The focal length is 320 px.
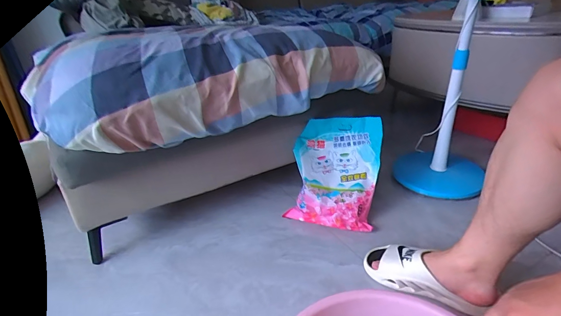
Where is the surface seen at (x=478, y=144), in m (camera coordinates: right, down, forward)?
(0.896, -0.059, 1.460)

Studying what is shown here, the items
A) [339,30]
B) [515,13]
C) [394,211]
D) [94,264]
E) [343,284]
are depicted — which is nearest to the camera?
[343,284]

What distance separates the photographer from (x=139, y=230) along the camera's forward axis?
981 mm

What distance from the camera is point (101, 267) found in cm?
85.1

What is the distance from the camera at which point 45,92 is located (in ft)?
2.24

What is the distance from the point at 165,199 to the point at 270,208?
0.34 m

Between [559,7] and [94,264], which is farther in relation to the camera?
[559,7]

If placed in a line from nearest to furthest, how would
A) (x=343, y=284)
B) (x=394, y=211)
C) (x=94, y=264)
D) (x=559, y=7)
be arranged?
(x=343, y=284) → (x=94, y=264) → (x=394, y=211) → (x=559, y=7)

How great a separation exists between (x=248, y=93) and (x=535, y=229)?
608 millimetres

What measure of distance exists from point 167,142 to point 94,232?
359mm

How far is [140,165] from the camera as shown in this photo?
0.72 meters

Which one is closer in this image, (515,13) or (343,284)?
(343,284)

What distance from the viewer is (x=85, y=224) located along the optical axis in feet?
2.61

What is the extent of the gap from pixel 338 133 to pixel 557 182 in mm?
569

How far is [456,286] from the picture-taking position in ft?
2.14

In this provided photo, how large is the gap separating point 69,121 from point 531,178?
0.78 metres

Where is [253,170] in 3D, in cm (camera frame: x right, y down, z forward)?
(-8.3, 3.9, 99.5)

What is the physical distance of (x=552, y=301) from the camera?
1.062 feet

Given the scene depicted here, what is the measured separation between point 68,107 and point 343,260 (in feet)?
2.27

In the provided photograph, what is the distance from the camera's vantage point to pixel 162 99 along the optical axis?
65.2 centimetres

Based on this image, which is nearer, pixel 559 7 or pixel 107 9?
pixel 107 9

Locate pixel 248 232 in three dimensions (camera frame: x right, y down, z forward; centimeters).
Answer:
(-9.3, 21.7, 93.5)

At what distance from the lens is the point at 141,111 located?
2.087 ft
